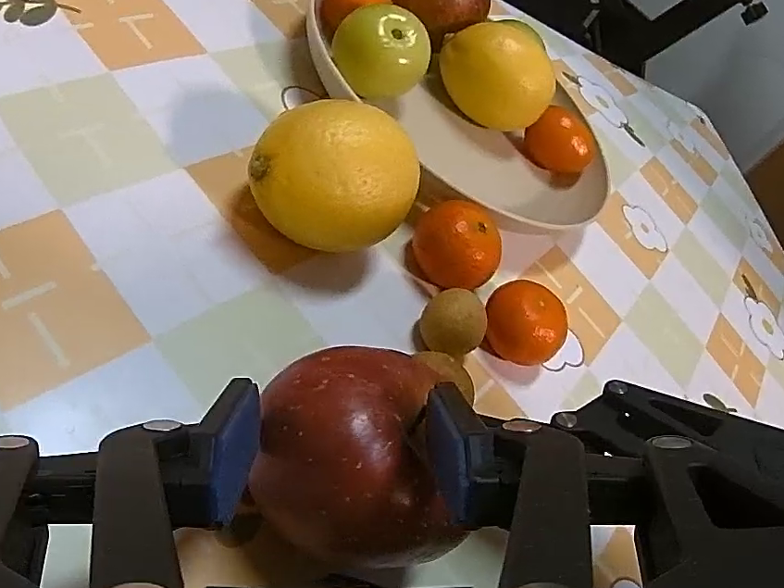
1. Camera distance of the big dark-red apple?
14 centimetres.
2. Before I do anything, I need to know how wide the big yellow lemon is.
6 centimetres.
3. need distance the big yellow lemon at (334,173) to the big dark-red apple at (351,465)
12 centimetres.
